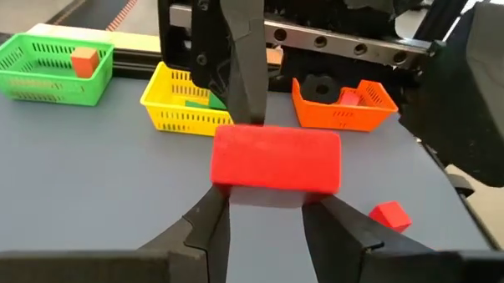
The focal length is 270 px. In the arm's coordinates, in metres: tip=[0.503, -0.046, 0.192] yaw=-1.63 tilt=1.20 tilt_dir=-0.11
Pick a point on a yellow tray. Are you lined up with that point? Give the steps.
Yellow tray: at (190, 111)
Spot straight below the gripper: below the image
Gap right in the image ≈ -0.063 m
Gap up in the image ≈ 0.233 m
Image right, in the arm's axes = (cos(yaw), sin(yaw)) = (cos(-1.63), sin(-1.63)) = (-0.059, -0.998)
Image up, in the arm's axes = (-sin(yaw), cos(yaw)) = (0.998, -0.059)
Move = gap right × image right + gap up × image up = -0.063 × (-0.059, -0.998) + 0.233 × (0.998, -0.059) = (0.236, 0.049) m
New position = tip + move = (0.503, -0.046) + (0.236, 0.049) = (0.739, 0.003) m
Length of the move = √(0.236² + 0.049²) = 0.241 m
Lined up (within 0.02 m)? 0.241 ≥ 0.02, so no
